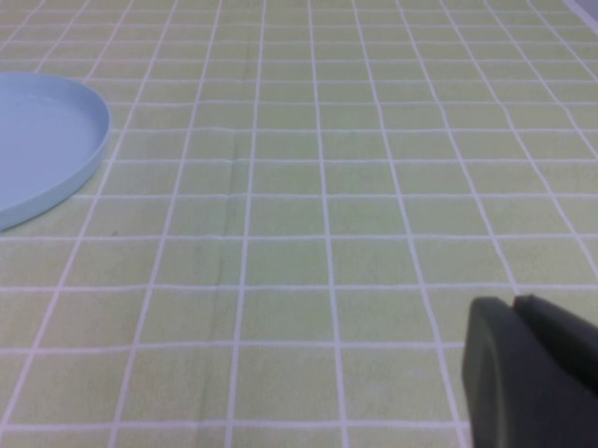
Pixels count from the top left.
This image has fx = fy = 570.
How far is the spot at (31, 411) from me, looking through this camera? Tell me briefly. 10.1 in, roughly.
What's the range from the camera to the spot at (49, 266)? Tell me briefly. Around 12.7 in.
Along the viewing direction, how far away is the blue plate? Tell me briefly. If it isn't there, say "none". Estimated at 16.3 in.
